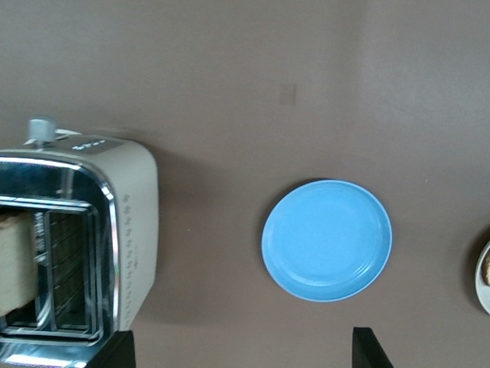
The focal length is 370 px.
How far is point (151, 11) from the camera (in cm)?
48.5
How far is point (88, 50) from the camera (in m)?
0.494
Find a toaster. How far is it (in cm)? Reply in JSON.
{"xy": [86, 188], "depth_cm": 35.9}
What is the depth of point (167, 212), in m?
0.559
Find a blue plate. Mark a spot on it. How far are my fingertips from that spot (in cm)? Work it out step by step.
Where the fingertips would meet: at (246, 337), depth ≈ 16.4 cm
Blue plate: at (327, 232), depth ≈ 57.1 cm
Forward = object depth - fingertip depth = 57.1 - 16.4 = 40.7 cm
Right of the fingertips ≈ 9.9 cm
Down from the fingertips ≈ -0.9 cm
Total distance = sqrt(forward^2 + right^2 + down^2) = sqrt(40.7^2 + 9.9^2 + (-0.9)^2) = 41.9 cm
